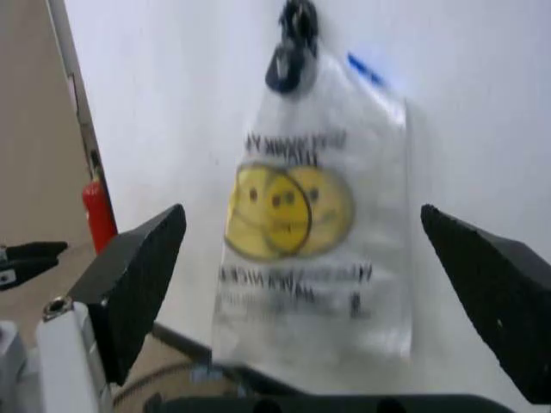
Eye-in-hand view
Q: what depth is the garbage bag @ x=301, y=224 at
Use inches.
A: 17.7
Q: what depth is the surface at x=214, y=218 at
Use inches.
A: 25.8
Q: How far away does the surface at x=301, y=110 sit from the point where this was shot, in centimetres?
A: 43.4
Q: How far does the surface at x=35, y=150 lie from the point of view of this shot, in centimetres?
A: 183.3
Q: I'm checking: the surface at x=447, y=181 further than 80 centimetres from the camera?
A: no
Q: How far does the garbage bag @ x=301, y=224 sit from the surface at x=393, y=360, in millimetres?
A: 236
